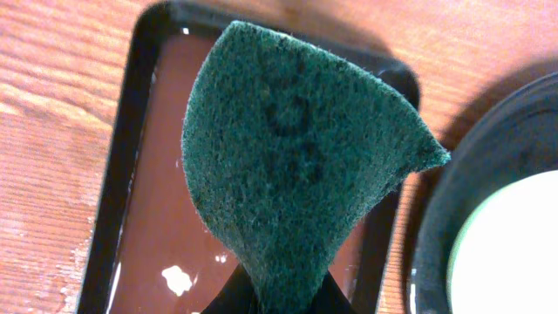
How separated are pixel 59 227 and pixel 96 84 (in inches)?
4.12

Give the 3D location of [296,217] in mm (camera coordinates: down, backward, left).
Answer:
(14, -64, -4)

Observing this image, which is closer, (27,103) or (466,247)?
(27,103)

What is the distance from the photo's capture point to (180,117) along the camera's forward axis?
0.683 ft

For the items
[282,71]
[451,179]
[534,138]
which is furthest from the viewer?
[534,138]

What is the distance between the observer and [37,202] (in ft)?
0.64

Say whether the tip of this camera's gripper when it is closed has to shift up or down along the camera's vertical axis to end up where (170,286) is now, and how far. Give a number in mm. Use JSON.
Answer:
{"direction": "down", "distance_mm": 61}

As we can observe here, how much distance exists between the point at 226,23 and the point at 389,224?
179 mm

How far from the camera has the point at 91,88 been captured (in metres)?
0.20

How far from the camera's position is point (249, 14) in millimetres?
215

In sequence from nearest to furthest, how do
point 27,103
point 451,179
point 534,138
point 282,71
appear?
point 282,71
point 27,103
point 451,179
point 534,138

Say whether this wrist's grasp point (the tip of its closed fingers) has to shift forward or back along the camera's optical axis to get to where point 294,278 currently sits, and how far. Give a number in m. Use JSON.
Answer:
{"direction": "back", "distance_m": 0.032}

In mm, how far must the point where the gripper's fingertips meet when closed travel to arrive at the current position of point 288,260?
34

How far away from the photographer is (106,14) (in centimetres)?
20.0

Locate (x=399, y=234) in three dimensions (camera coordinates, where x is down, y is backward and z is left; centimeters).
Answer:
(6.5, -23.9, -10.0)

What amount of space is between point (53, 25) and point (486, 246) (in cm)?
38.0

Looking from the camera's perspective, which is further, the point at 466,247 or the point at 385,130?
the point at 466,247

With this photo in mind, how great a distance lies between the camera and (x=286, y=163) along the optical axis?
0.06 m

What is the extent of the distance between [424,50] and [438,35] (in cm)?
1.9

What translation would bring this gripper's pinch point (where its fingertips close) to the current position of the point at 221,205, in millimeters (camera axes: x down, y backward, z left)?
(-22, 27, 13)

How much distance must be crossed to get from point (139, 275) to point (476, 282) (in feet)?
0.91

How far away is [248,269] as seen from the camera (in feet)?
0.22

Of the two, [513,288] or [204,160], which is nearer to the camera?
[204,160]

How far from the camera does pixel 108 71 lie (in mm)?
201

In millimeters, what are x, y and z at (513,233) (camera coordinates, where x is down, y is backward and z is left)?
(67, -246, -204)

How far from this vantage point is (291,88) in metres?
0.06

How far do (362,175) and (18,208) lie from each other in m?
0.24
